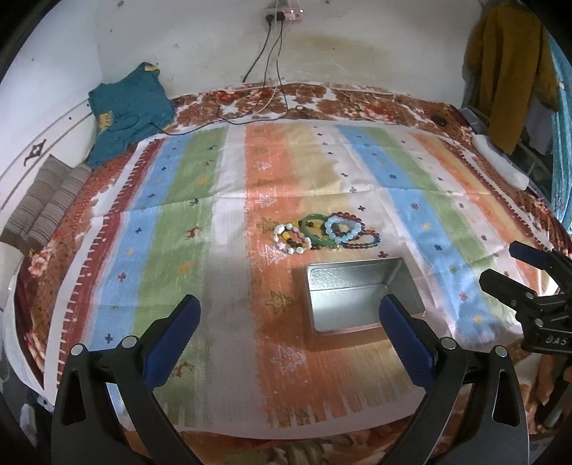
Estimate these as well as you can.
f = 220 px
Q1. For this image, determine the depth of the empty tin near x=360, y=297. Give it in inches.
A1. 12.0 in

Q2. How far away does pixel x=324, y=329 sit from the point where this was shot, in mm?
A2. 272 mm

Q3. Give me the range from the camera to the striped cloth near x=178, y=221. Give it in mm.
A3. 388 mm

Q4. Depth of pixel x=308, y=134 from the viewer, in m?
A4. 0.645 m

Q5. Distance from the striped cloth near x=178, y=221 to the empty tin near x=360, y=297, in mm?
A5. 351 mm

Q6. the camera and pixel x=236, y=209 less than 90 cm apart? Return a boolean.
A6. True

